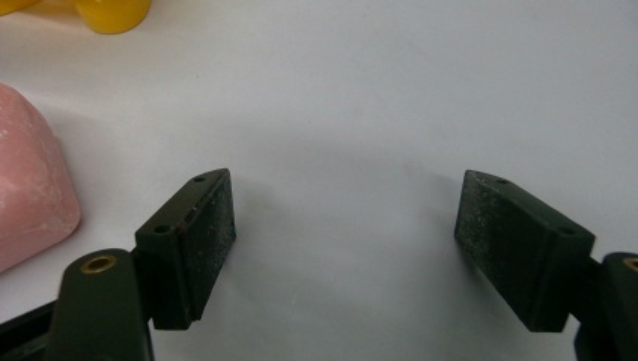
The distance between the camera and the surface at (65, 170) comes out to 10.4 centimetres.
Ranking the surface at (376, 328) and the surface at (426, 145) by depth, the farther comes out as the surface at (426, 145).
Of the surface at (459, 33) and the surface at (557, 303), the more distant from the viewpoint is the surface at (459, 33).
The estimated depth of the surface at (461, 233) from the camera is 9.7 centimetres.
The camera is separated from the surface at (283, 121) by 12.5 centimetres.
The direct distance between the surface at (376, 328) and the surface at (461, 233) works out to 3.7 centimetres.
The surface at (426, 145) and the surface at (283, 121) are 5.4 centimetres apart.
